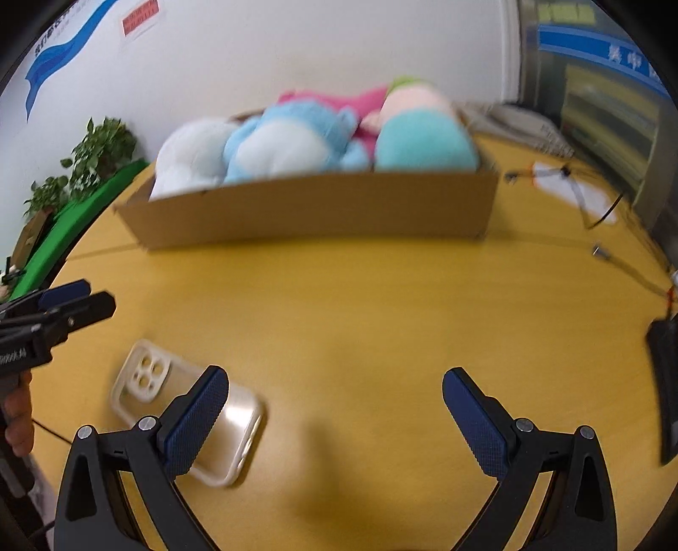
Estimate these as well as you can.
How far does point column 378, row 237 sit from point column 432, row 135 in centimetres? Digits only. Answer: 11.2
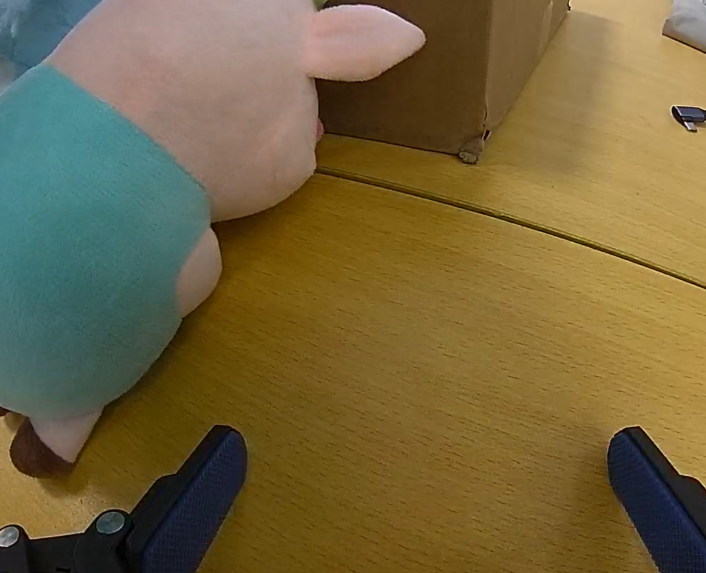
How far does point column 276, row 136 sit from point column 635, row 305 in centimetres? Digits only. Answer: 13.3
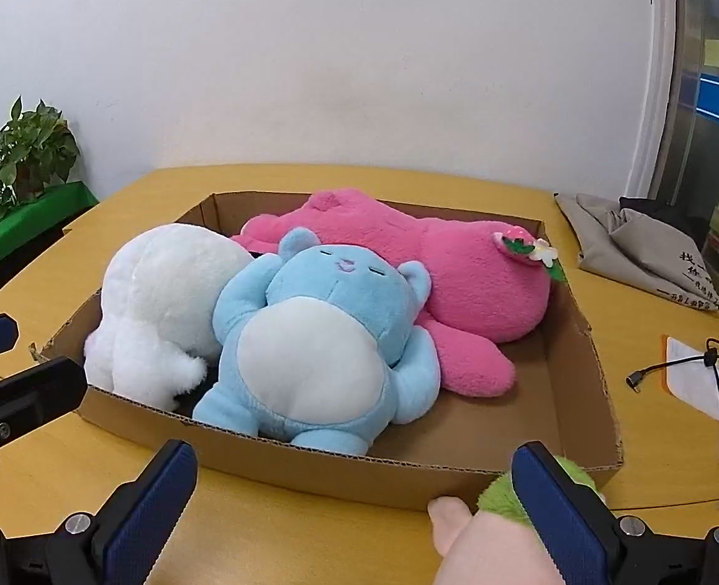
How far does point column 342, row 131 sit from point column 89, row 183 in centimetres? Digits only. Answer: 89.8
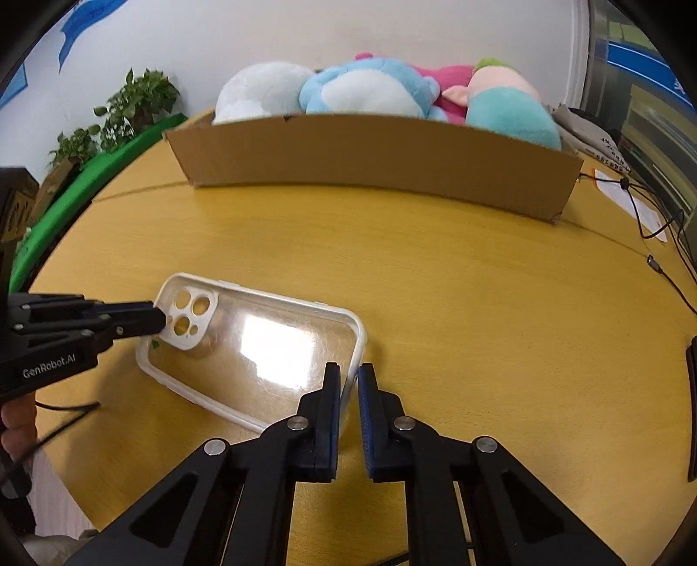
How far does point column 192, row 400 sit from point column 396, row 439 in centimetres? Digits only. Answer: 12.5
